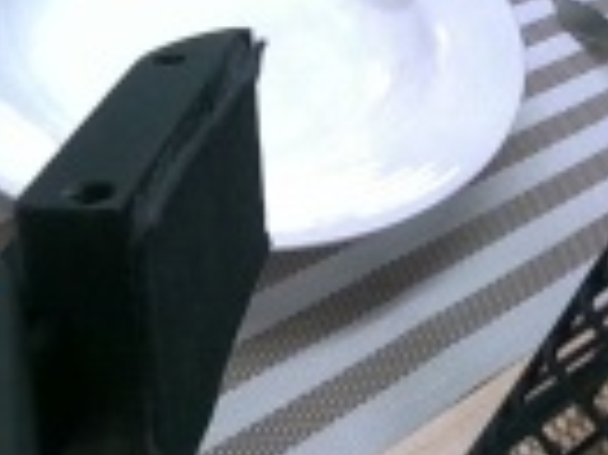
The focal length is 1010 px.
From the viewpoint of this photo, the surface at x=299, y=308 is 12.0 inches away.
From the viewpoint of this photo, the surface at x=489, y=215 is 13.4 inches away.
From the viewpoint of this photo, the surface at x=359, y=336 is 11.9 inches away.
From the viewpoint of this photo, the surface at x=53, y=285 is 3.1 inches away.
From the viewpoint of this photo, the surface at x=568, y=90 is 15.3 inches away.
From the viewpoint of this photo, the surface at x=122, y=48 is 13.8 inches away.
